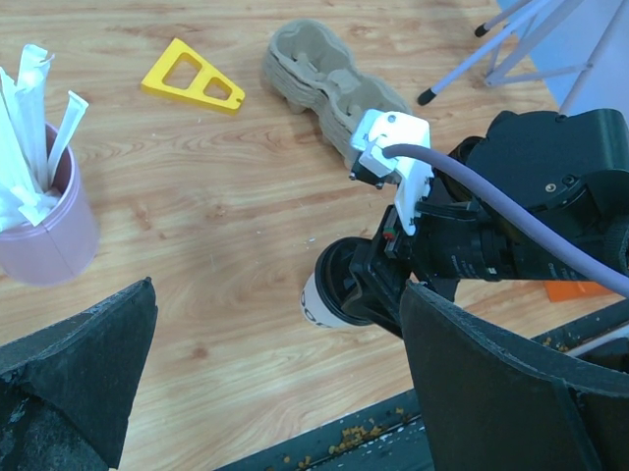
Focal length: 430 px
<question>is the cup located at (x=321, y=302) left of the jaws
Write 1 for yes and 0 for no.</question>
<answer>0</answer>
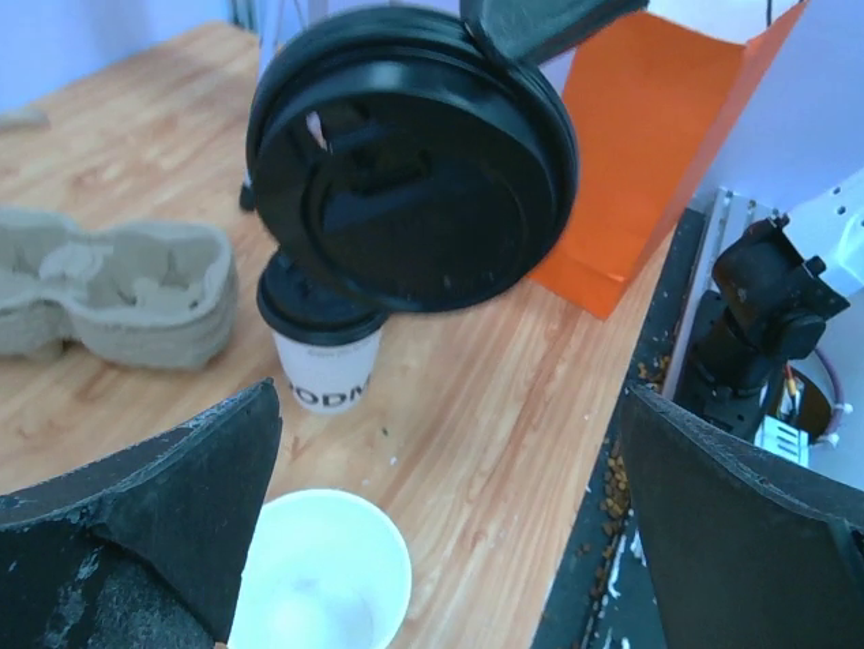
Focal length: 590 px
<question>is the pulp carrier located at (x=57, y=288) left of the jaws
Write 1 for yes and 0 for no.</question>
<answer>1</answer>
